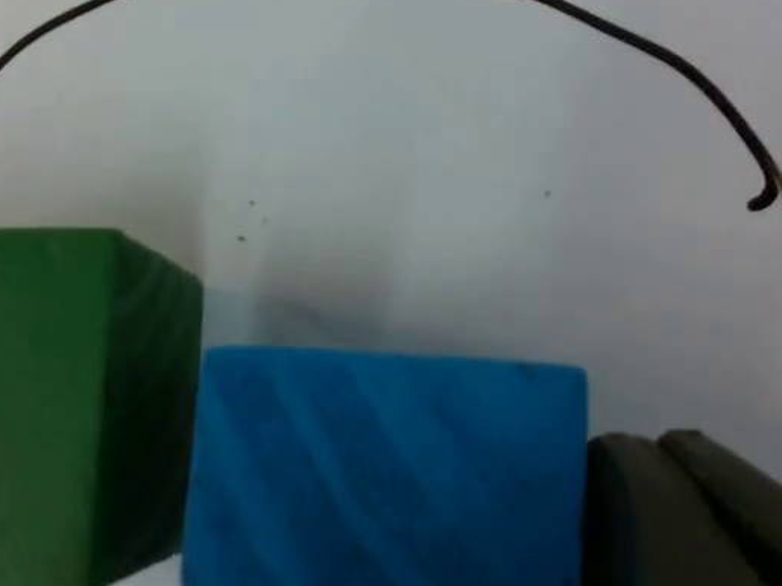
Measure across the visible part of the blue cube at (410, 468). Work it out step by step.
True size ≈ 4.8 cm
Edges: (195, 468), (585, 468)
Size in pixels = 585 - 195 = 390 px
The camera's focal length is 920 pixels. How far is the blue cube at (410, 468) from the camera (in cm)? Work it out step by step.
Distance from the camera = focal length * true size / size in pixels = 920 * 4.8 / 390 = 11.3 cm
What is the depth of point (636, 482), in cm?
10.3
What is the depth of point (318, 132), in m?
0.180
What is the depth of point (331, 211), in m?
0.177
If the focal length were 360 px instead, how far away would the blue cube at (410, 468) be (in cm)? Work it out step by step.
Distance from the camera = focal length * true size / size in pixels = 360 * 4.8 / 390 = 4.4 cm
